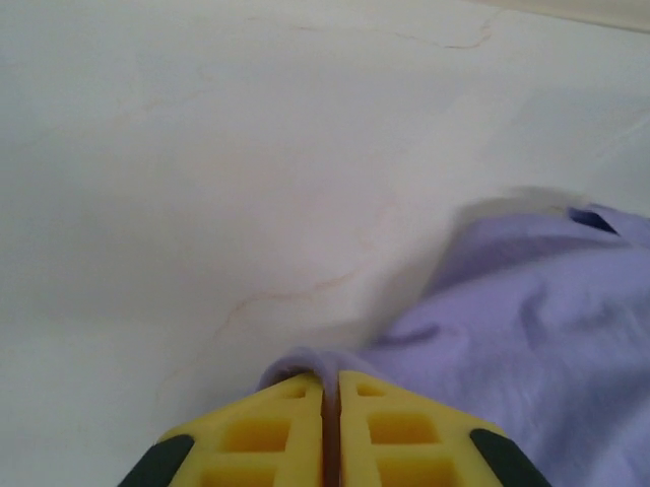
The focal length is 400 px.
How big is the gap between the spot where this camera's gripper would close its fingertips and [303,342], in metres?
0.135

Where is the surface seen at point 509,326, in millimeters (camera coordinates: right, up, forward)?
(105, -48, 227)

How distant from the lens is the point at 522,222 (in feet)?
0.863

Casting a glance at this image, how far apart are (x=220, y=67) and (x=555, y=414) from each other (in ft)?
0.979

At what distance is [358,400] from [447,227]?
8.83 inches

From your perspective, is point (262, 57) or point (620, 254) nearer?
point (620, 254)

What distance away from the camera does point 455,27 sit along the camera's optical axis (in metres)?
0.368

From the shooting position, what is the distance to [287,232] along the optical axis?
248 millimetres

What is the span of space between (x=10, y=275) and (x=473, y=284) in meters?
0.248

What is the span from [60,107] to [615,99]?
0.481 metres

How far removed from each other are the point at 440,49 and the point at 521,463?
366 mm

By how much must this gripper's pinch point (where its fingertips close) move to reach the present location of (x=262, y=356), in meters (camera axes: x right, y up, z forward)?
(-0.036, -0.027, 0.124)

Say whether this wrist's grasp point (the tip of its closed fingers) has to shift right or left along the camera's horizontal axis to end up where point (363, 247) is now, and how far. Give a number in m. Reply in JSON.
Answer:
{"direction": "right", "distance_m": 0.023}

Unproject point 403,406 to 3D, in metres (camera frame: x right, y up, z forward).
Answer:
(0.014, -0.030, 0.073)

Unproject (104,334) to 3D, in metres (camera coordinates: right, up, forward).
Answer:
(-0.112, -0.046, 0.201)

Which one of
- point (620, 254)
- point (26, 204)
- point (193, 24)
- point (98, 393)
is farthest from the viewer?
point (193, 24)

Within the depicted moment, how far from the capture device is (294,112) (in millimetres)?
284

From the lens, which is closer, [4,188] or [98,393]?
[98,393]

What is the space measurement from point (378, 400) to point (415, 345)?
0.497 feet

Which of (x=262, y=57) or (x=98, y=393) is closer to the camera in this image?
(x=98, y=393)

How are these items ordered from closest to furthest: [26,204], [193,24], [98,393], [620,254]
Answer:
[98,393], [26,204], [620,254], [193,24]

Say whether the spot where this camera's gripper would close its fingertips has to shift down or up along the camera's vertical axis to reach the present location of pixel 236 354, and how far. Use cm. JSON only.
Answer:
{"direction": "down", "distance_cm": 2.5}

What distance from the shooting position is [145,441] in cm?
18.9

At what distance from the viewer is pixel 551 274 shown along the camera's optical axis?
0.230 m

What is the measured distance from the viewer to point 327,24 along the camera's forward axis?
1.067 ft

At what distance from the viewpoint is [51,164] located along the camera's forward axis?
0.225 metres

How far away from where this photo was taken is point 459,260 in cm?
25.9
